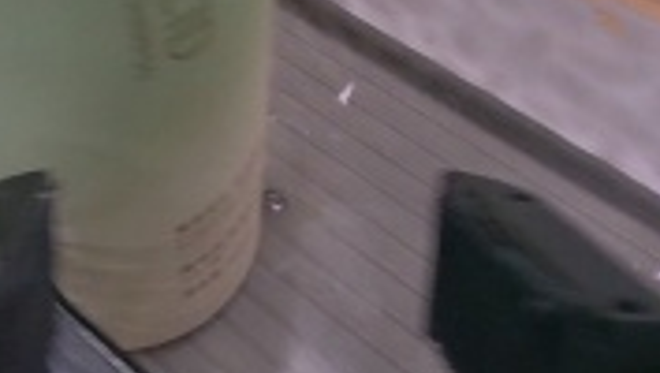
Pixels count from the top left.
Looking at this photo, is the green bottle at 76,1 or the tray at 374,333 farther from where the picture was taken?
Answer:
the tray
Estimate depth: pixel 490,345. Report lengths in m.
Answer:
0.092 m
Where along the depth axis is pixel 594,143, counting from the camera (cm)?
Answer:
25.3 cm
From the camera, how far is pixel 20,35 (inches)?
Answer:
4.0 in
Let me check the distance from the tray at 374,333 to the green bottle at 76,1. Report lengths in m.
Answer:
0.143 m
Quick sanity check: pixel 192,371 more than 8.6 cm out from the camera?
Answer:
yes
